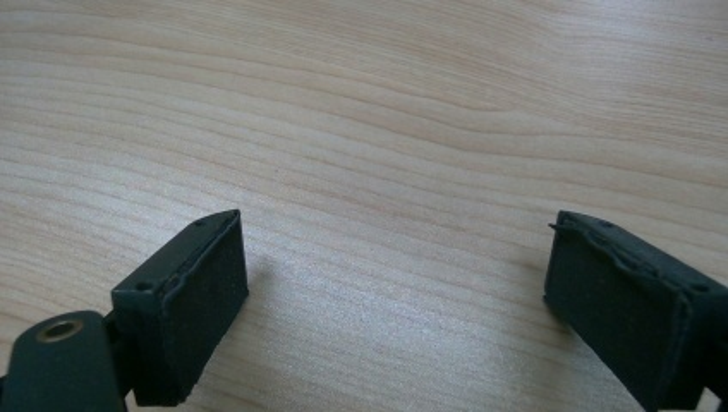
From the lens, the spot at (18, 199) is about 11.6 centimeters away.
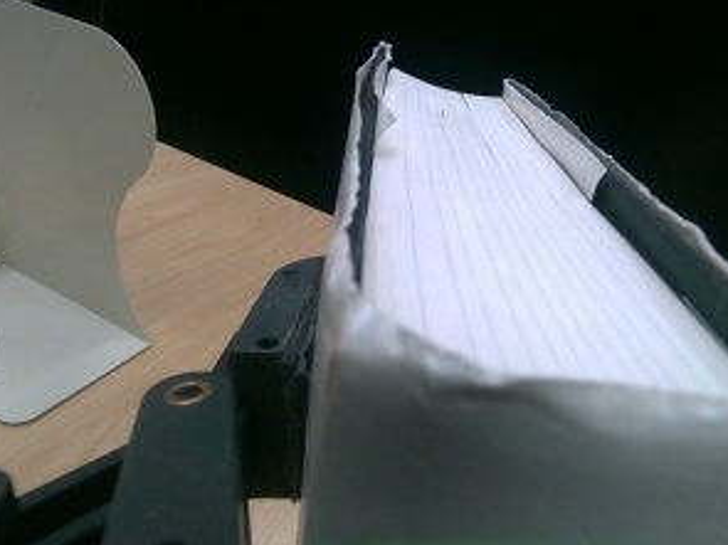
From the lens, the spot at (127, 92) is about 26.2 centimeters away.
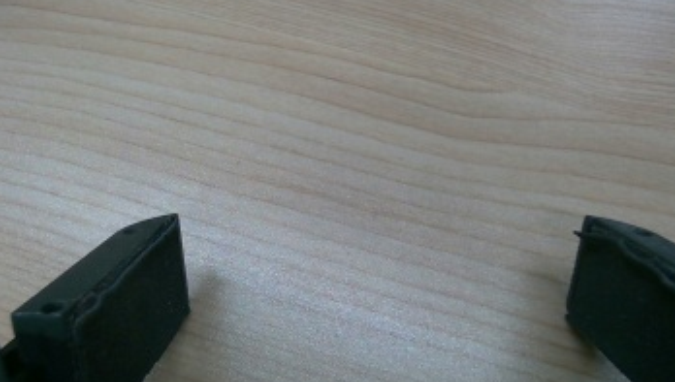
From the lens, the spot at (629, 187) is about 11.3 centimeters away.
